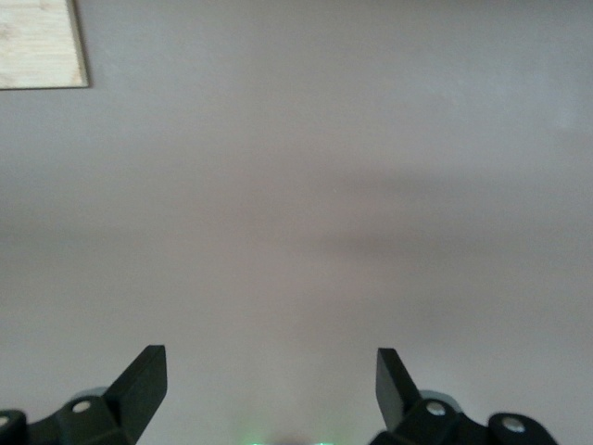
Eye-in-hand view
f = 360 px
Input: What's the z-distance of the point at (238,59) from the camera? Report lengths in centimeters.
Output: The estimated depth of the point at (238,59) from the camera is 48.6 cm.
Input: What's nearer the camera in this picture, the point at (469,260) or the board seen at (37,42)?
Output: Of the board seen at (37,42) and the point at (469,260), the one nearer the lens is the board seen at (37,42).
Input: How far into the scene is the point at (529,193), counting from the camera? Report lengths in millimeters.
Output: The point at (529,193) is at a depth of 579 mm.
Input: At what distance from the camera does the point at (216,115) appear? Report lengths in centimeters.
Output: The point at (216,115) lies at roughly 50.7 cm from the camera.
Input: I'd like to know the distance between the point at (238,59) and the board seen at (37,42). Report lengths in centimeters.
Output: The distance of the point at (238,59) from the board seen at (37,42) is about 25.4 cm.
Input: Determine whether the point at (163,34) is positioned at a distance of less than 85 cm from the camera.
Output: Yes
